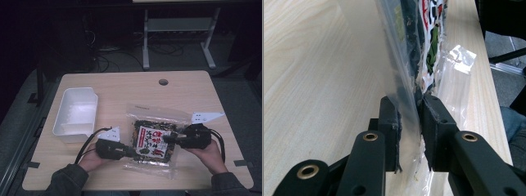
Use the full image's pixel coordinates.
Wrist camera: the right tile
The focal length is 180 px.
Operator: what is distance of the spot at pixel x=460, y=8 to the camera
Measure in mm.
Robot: About 334 mm.
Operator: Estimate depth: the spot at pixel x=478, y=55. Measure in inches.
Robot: About 10.0 in.
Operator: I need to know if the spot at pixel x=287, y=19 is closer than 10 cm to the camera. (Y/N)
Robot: N.
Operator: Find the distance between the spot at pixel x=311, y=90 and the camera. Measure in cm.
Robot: About 16.6 cm.
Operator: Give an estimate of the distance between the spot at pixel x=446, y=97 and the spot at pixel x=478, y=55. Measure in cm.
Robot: About 10.7 cm.
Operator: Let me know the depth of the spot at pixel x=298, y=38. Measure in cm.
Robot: About 20.4 cm.
